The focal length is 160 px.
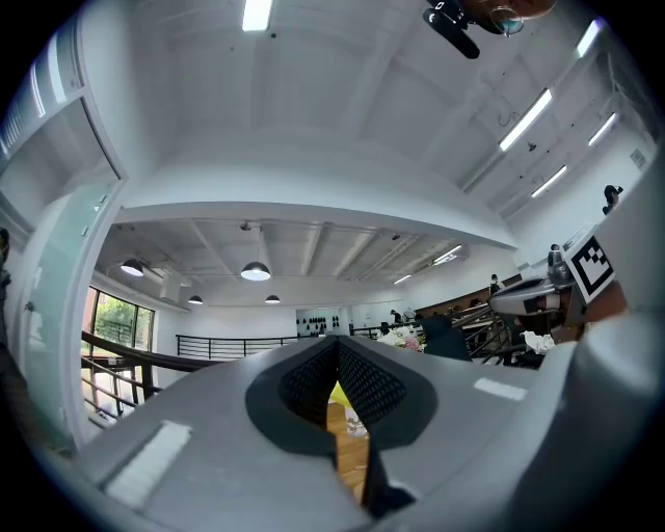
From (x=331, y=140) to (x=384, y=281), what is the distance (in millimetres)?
6659

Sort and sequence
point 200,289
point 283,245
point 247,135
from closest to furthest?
1. point 247,135
2. point 283,245
3. point 200,289

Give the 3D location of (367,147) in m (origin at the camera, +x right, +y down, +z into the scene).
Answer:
(0.530, -1.815, 2.118)

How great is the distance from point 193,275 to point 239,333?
2779 millimetres

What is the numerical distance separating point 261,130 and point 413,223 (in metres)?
2.30

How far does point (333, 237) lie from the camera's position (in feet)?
14.89

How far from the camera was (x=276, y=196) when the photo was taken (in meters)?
1.20

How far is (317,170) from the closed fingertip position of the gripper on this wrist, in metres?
1.73

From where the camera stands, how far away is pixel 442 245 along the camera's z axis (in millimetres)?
4977

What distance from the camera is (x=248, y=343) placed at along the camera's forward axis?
5206mm

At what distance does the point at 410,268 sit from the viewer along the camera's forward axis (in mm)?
6341

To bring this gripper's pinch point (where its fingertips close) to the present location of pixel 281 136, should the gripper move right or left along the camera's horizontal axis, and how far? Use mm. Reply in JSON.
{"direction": "left", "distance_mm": 691}

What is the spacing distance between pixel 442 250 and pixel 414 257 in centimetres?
109.4

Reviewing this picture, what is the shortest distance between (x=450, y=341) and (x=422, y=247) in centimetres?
479.5

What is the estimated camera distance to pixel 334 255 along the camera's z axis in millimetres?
5528

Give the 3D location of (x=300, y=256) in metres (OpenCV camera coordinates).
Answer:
(-1.125, -0.189, 5.257)

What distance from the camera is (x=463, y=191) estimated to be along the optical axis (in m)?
2.70

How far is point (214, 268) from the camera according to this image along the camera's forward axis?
4.76 metres

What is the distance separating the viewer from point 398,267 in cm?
647.6

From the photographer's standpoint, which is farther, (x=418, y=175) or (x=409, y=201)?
(x=418, y=175)

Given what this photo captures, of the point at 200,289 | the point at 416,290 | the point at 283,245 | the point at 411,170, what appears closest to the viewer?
the point at 411,170

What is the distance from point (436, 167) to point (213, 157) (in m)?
3.61

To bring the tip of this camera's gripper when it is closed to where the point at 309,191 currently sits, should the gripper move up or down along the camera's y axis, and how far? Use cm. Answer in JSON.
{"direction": "up", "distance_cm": 68.3}

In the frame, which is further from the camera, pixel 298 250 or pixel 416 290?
pixel 416 290

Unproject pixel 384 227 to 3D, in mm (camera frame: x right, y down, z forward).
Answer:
(560, -380, 1642)

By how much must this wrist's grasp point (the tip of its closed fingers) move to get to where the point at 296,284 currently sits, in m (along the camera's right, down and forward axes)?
(-1.565, 0.895, 6.300)

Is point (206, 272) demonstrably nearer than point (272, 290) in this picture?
Yes
